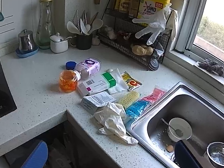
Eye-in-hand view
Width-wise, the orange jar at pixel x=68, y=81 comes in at 6.2 cm.
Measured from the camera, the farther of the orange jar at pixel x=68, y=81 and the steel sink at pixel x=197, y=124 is the steel sink.
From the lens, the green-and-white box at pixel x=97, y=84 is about 50.7 cm away.
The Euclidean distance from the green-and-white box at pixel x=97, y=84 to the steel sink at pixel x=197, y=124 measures 48.3 cm.
